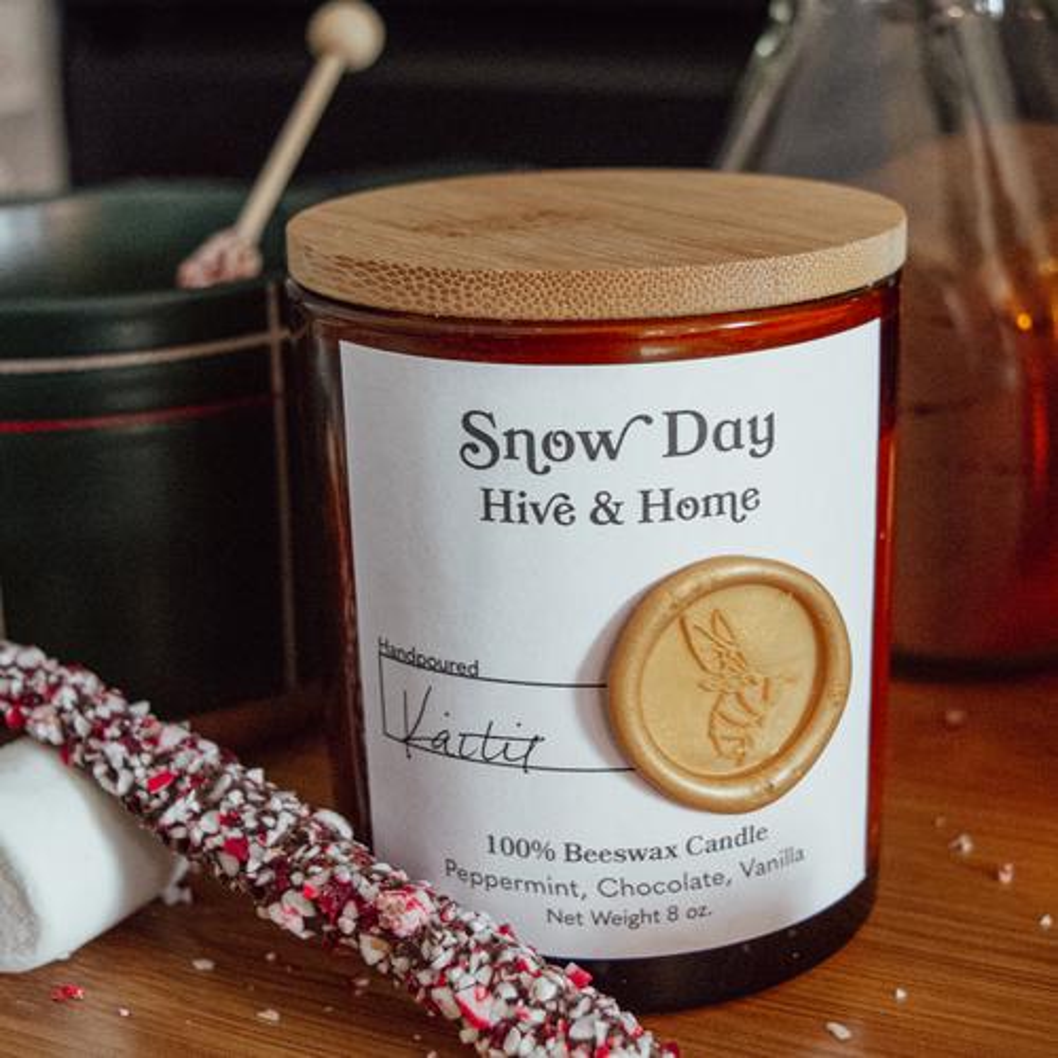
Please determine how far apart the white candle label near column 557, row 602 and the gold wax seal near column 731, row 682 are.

2.6 cm

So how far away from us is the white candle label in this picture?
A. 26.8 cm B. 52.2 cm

A

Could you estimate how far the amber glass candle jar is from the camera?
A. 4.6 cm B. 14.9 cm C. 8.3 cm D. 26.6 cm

D

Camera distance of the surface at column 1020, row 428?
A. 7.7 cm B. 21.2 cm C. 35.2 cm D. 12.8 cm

C

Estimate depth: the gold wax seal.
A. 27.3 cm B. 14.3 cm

A

